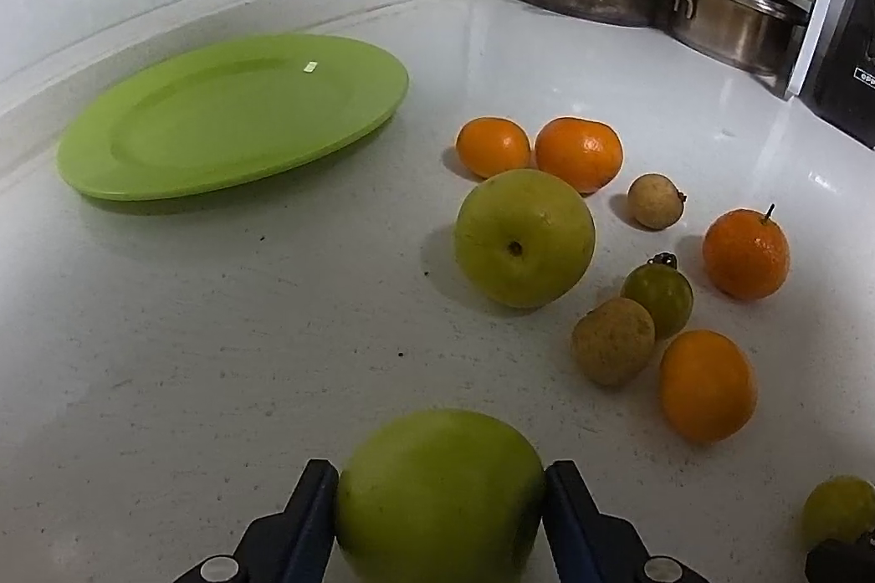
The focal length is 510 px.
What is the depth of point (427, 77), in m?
0.330
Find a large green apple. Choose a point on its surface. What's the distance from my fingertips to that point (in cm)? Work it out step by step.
Where the fingertips would meet: pixel (437, 475), depth ≈ 13.1 cm
Large green apple: pixel (443, 493), depth ≈ 9.6 cm
Forward = object depth - fingertip depth = 9.6 - 13.1 = -3.5 cm
Right of the fingertips ≈ 0.1 cm
Down from the fingertips ≈ -0.6 cm
Distance = √(forward² + right² + down²) = √((-3.5)² + 0.1² + (-0.6)²) = 3.6 cm
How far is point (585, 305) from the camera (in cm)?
19.5
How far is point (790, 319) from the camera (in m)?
0.198
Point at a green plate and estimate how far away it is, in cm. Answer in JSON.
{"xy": [234, 111], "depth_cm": 28.3}
